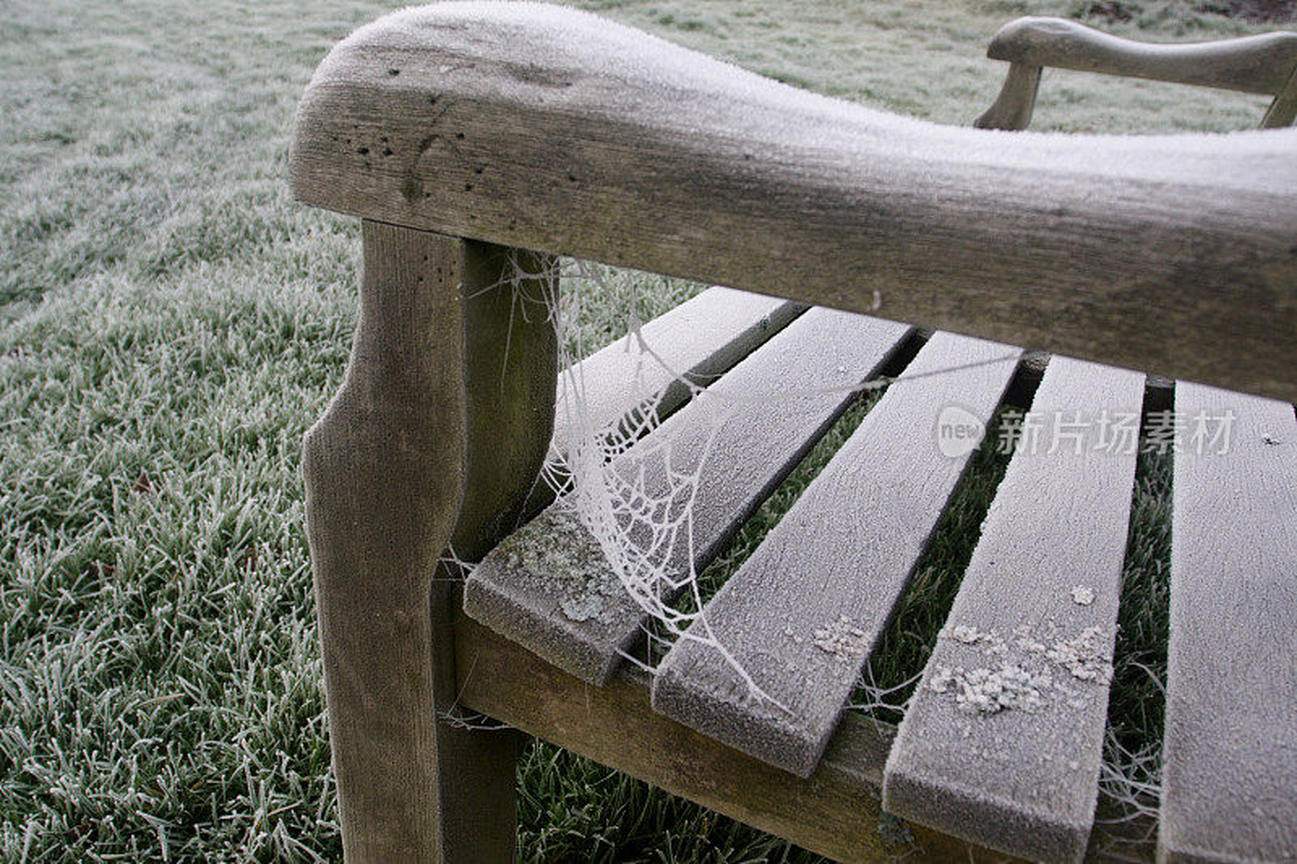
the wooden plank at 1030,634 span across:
5.7 cm
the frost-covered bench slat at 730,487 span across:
5.3 cm
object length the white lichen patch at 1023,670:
6.1 cm
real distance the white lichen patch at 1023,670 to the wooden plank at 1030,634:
2.2 cm
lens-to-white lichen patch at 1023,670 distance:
40.7 cm
